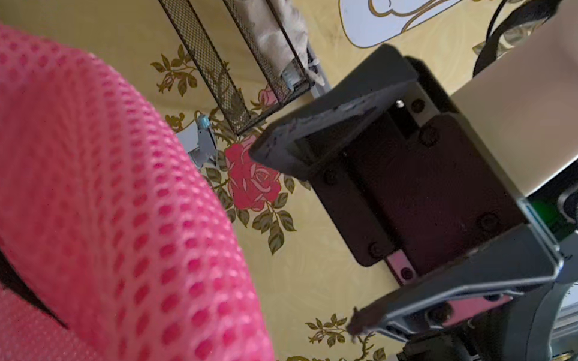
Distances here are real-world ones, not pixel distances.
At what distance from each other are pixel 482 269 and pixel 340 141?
68 mm

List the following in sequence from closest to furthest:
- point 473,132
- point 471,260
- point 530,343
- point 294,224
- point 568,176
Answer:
point 471,260
point 473,132
point 568,176
point 530,343
point 294,224

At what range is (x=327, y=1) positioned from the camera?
0.69m

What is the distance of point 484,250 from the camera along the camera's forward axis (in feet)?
0.50

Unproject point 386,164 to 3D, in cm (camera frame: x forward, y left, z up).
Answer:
(19.2, -4.1, 0.5)

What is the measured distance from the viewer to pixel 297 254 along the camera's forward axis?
789mm

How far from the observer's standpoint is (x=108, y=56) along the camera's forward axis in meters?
0.71

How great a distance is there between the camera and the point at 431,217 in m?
0.18

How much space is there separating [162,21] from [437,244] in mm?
650

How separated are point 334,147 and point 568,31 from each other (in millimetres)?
83

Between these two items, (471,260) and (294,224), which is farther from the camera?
(294,224)

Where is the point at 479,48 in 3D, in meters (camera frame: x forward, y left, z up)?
(0.709, -0.280, 0.181)

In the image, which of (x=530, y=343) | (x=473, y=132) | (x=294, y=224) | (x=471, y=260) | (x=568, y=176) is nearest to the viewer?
(x=471, y=260)

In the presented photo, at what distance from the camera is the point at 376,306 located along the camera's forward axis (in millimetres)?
143

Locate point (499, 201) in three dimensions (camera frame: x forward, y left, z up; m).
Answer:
(0.173, -0.079, -0.010)

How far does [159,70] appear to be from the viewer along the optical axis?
28.09 inches

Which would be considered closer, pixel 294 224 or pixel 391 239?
pixel 391 239

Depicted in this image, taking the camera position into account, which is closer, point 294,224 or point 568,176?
point 568,176

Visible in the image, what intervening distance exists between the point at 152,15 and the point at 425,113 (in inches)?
24.99

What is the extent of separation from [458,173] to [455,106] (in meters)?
0.03

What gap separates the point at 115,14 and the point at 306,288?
587mm

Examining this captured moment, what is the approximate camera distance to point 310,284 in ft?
2.63

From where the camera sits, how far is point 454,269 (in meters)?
0.15
